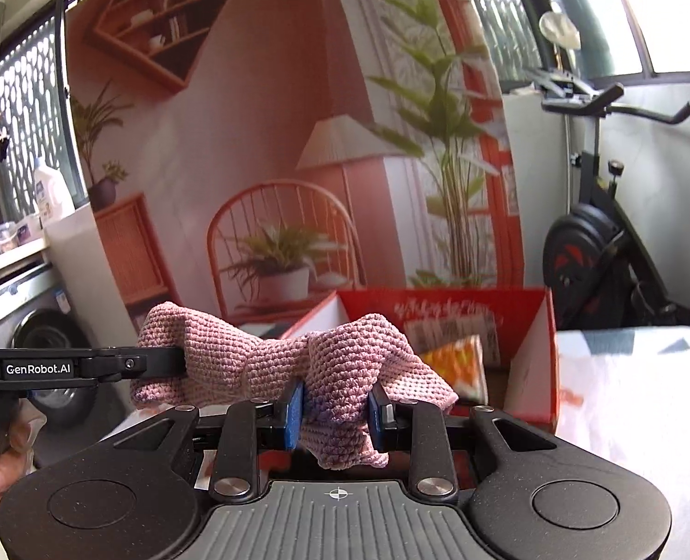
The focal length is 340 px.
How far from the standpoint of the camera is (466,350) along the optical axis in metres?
0.365

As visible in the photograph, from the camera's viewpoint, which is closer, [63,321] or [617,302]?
[617,302]

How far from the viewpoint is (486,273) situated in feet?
3.229

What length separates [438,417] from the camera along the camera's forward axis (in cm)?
8.7

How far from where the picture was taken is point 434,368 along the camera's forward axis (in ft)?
1.249

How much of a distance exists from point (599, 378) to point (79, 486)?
1.712 ft

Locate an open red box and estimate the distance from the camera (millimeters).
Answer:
[540, 351], 304 millimeters

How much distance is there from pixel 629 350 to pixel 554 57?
142.0 cm

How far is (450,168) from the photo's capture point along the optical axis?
888 millimetres

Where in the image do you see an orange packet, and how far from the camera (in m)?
(456, 360), 0.365 m

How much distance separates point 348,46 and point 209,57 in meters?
0.372

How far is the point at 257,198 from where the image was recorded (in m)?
0.884

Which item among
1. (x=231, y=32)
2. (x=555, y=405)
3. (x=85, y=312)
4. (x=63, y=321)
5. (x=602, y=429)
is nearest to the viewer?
(x=555, y=405)

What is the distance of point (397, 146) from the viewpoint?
34.03 inches

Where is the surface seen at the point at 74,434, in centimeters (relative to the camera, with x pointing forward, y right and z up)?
(95.9, -108.7, -59.9)

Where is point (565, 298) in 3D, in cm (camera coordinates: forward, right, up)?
(109.4, 81.7, -5.3)

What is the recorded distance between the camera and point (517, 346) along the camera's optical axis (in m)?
0.413

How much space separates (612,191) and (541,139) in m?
0.506

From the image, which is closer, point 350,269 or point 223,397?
point 223,397
